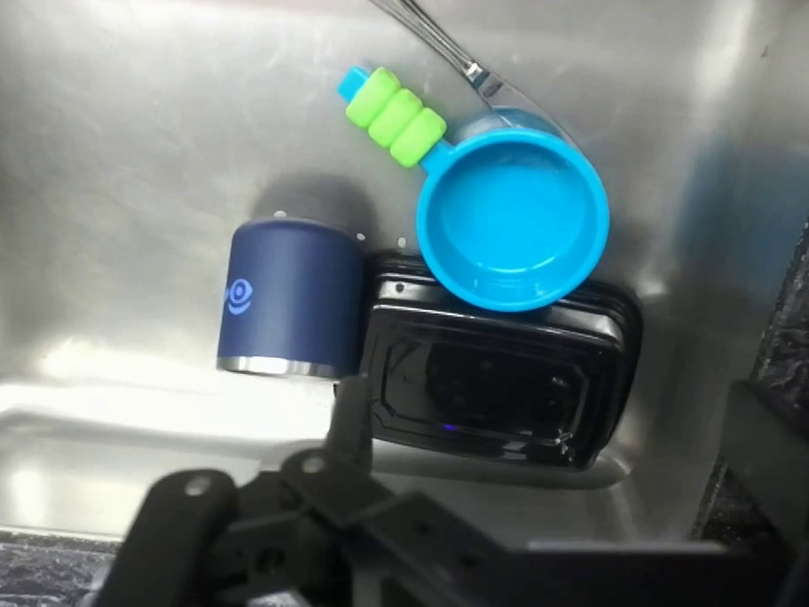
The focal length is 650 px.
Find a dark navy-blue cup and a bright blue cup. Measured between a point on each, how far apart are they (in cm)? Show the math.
Dark navy-blue cup: at (294, 296), depth ≈ 39.3 cm
Bright blue cup: at (514, 221), depth ≈ 44.7 cm
Difference across the image ≈ 15.0 cm
Depth difference = 44.7 - 39.3 = 5.4 cm
Total distance = √(difference across the image² + depth difference²) = √(15.0² + 5.4²) = 15.9 cm
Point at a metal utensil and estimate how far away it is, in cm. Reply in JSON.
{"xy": [431, 35], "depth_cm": 39.1}
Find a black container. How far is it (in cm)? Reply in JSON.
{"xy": [484, 382], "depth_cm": 44.6}
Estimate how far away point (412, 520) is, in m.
0.092
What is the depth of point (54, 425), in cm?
50.9
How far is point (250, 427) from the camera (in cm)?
52.2
